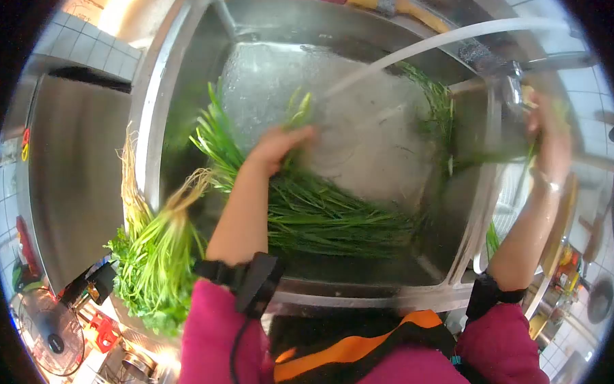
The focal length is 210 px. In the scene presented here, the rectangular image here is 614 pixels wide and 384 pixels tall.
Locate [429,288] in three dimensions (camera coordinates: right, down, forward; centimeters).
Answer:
(23.8, 18.3, 32.2)

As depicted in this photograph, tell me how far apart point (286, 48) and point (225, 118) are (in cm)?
17.4

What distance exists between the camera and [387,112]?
387 millimetres

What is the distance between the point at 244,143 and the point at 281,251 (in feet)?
0.669

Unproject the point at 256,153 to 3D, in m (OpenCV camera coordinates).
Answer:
(-0.076, -0.057, 0.304)

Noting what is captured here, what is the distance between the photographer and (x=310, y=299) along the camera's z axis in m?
0.288

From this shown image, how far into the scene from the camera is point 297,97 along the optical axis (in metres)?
0.344

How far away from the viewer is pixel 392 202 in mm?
391

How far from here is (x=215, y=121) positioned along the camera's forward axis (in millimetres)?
342

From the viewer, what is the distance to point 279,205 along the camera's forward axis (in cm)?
36.6

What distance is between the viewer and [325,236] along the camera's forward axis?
36.4cm

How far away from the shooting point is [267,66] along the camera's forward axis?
332 mm

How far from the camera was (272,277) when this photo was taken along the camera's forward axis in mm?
201

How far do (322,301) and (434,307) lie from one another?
9.33 inches

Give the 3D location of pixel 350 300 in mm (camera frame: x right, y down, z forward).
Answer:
(68, 172, 294)
